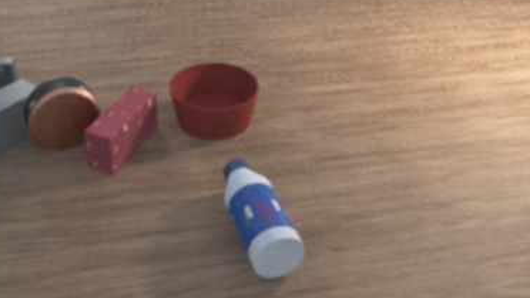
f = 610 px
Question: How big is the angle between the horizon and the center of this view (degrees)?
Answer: ~38°

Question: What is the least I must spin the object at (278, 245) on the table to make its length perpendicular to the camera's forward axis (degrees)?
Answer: ~70°

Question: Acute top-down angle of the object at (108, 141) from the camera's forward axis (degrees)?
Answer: ~17°

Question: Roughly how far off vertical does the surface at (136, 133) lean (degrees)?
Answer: ~0°

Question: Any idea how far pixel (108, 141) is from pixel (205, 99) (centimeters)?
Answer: ~18.8 centimeters

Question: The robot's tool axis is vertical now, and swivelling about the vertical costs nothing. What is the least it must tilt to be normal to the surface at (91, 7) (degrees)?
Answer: ~0°

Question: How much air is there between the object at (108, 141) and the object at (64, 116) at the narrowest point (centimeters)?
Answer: ~1.4 centimeters

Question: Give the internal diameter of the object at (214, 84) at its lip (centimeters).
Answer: ~10.9 centimeters

